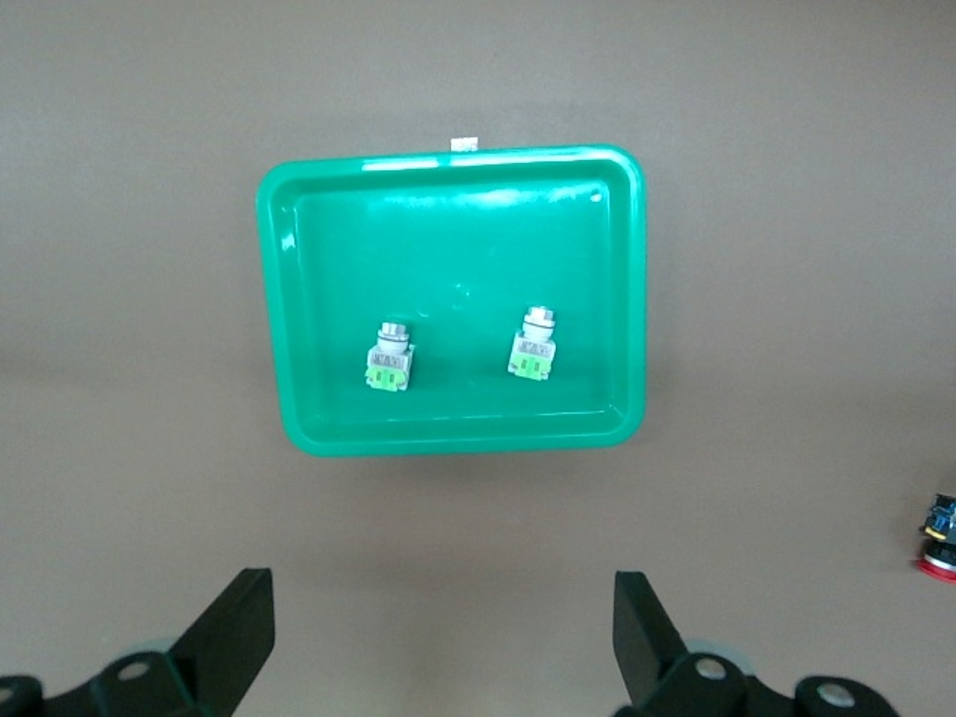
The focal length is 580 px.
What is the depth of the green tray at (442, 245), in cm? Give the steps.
True size ≈ 32.8 cm
Edge pixels: (269, 311), (644, 293)
Size in the image = √((644 - 269)² + (311 - 293)²) = 375 px
Depth = focal length · true size / size in the image = 580 · 32.8 / 375 = 50.7 cm
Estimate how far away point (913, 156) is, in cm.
49.7
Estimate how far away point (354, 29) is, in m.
0.49
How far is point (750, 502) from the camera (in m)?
0.57
